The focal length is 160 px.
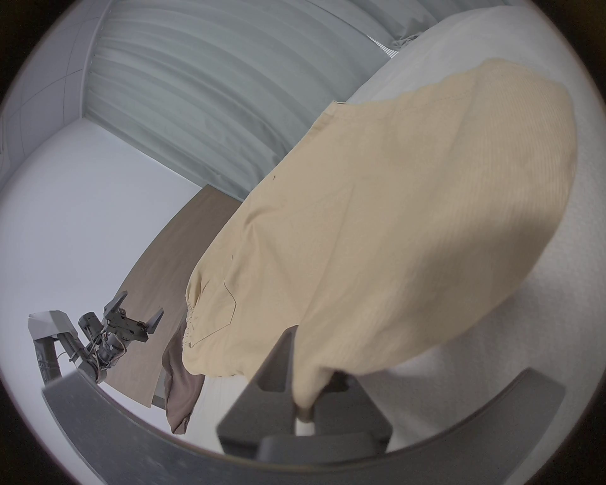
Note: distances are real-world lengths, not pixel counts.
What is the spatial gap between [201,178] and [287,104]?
34.89 inches

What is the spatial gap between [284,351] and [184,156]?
5.082 ft

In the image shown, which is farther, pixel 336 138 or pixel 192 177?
pixel 192 177

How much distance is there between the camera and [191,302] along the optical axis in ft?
0.981

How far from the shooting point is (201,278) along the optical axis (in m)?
0.299

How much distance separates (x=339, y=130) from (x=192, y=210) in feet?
3.974

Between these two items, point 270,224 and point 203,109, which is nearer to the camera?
point 270,224

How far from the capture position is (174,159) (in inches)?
40.76

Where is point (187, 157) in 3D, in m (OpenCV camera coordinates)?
(-0.930, -0.692, 1.055)

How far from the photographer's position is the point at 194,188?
119.9 cm

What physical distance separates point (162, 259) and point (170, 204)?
0.477m

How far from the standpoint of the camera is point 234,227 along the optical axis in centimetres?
26.7

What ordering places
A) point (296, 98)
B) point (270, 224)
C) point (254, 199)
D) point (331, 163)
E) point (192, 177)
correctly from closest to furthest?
point (331, 163) < point (270, 224) < point (254, 199) < point (296, 98) < point (192, 177)

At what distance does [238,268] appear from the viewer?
20.6cm

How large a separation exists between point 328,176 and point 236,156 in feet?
3.846

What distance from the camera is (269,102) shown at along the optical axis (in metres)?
0.782

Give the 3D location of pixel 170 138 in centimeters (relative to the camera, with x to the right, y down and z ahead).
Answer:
(-103.7, -82.2, 92.6)

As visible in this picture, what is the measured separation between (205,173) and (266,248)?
4.464 feet

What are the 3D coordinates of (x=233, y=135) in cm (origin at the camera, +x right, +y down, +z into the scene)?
(-47.3, -73.5, 94.7)

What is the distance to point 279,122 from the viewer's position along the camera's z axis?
87.7 cm

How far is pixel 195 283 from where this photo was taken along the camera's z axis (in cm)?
29.8

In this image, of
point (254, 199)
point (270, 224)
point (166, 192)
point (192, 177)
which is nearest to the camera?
point (270, 224)

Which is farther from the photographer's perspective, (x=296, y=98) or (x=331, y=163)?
(x=296, y=98)
